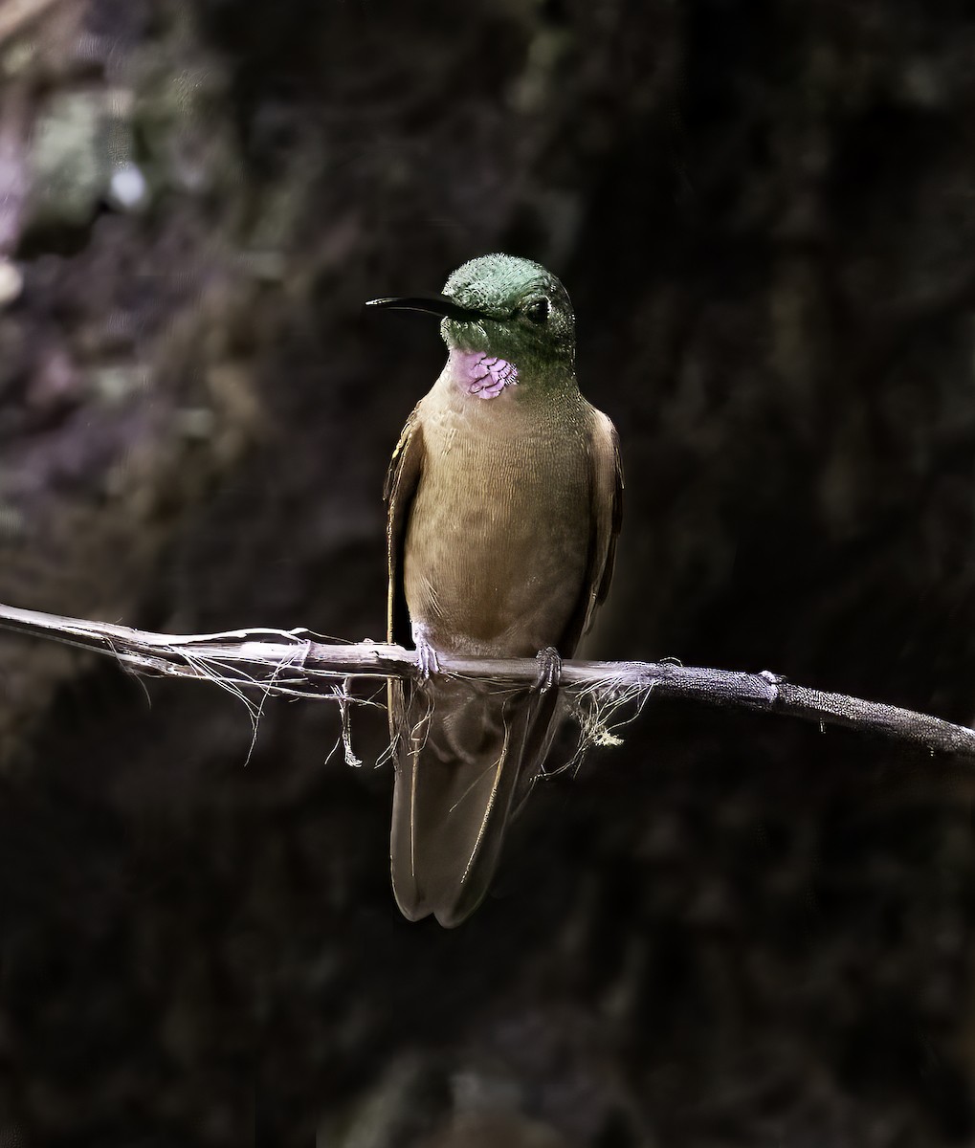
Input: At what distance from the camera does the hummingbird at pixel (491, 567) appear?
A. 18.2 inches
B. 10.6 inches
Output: B. 10.6 inches
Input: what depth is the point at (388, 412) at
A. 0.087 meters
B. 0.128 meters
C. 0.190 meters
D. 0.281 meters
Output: D. 0.281 meters
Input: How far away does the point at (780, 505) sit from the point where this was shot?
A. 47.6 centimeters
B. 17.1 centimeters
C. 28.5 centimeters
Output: C. 28.5 centimeters
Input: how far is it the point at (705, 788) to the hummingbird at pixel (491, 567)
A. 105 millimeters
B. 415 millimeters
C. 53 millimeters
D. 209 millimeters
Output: C. 53 millimeters
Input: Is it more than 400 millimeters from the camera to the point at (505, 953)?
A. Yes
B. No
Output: B. No
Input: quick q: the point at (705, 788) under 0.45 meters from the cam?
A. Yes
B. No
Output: A. Yes
